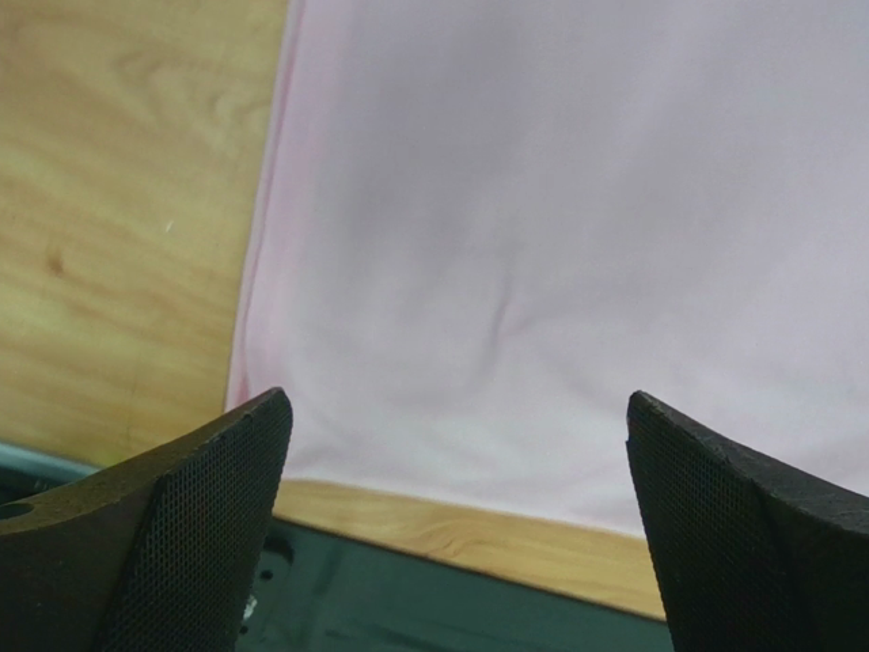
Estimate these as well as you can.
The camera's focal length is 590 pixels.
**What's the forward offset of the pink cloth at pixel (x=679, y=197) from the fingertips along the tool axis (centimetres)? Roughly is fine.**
11

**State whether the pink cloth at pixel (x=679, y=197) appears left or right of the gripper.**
right

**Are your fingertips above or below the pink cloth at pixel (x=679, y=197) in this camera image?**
below

